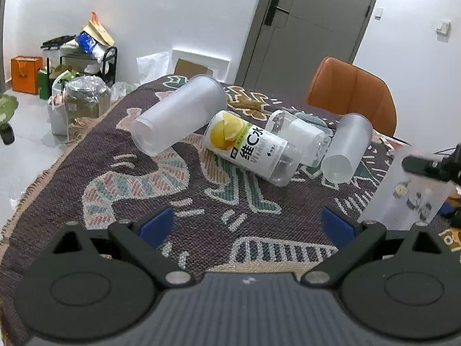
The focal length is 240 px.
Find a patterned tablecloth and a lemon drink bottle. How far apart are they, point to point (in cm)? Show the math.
Patterned tablecloth: pixel (174, 193), depth ≈ 25.7 cm
Lemon drink bottle: pixel (250, 148), depth ≈ 29.9 cm
Difference in the image plane ≈ 10.1 cm
Depth difference = 29.9 - 25.7 = 4.2 cm
Total distance = sqrt(difference in the image plane^2 + depth difference^2) = sqrt(10.1^2 + 4.2^2) = 10.9 cm
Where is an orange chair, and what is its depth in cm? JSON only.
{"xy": [349, 91], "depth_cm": 90.5}
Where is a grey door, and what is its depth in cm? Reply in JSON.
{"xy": [317, 8], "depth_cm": 148.4}
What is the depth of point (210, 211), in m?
0.256
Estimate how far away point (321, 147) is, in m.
0.360
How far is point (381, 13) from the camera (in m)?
1.364
